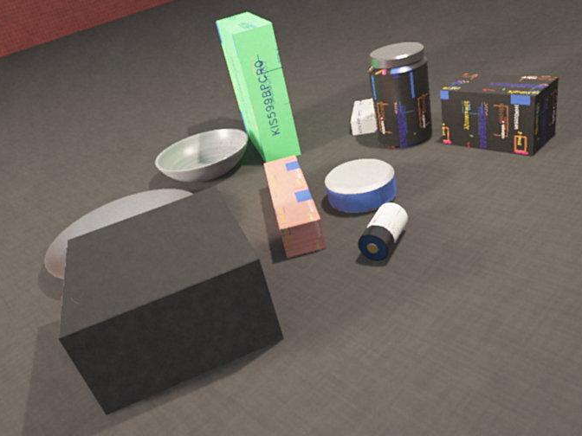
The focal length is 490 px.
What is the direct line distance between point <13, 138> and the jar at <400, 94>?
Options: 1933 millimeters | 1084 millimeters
1084 millimeters
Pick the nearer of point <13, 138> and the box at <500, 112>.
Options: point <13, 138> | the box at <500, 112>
the box at <500, 112>
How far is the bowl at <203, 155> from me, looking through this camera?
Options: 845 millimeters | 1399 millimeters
845 millimeters
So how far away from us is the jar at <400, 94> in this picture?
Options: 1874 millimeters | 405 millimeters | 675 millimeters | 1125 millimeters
675 millimeters
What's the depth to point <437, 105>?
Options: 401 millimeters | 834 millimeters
834 millimeters
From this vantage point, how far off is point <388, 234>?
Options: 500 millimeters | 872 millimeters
500 millimeters
